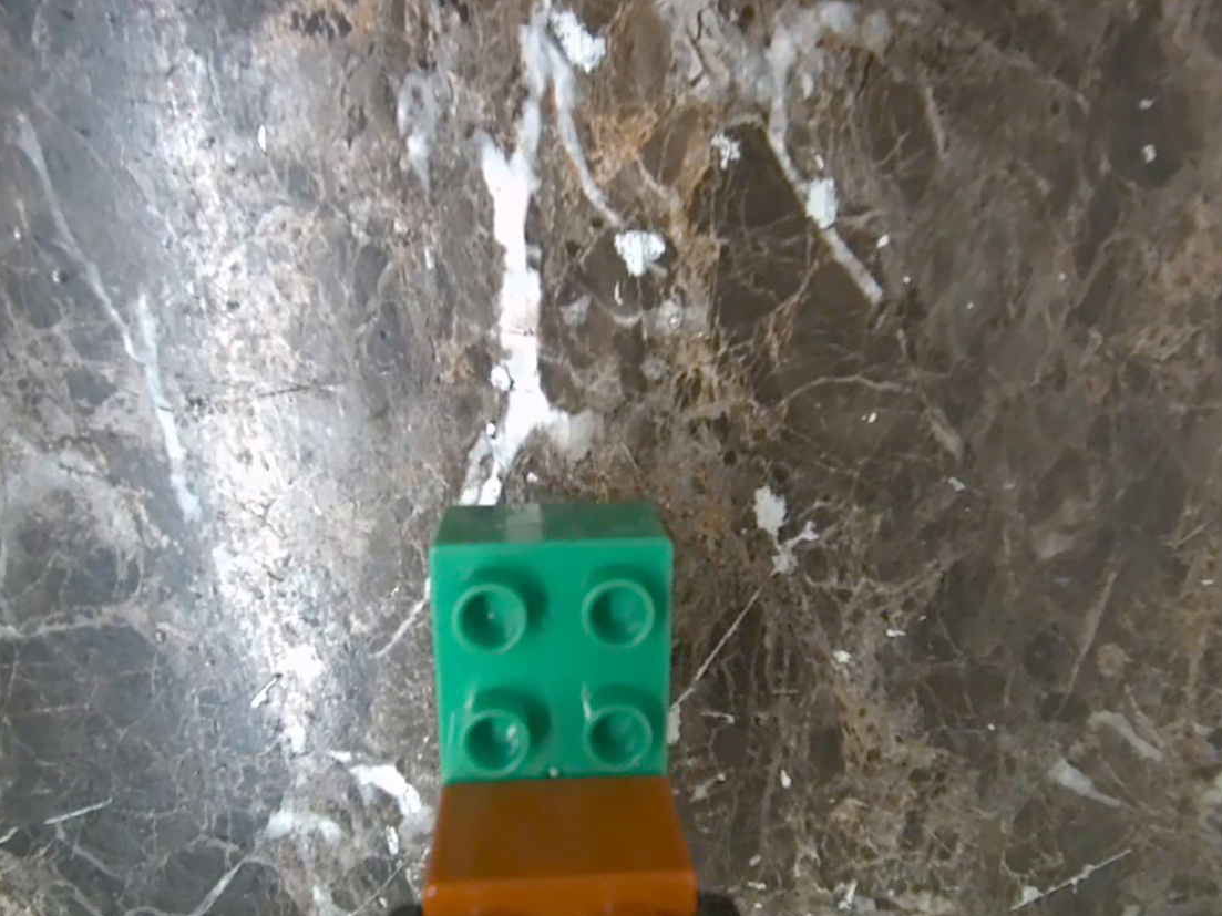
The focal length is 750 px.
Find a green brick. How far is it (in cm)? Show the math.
Position in the image: (552, 579)
Endpoints: (435, 645), (669, 636)
Size in the image = sqrt((669 - 435)^2 + (645 - 636)^2) = 234 px
Physical size: about 3.1 cm
Distance from the camera = focal length * physical size / size in the image = 750 * 3.1 / 234 = 9.9 cm
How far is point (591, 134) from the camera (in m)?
0.154
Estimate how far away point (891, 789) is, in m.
0.195
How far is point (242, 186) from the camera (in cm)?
15.5
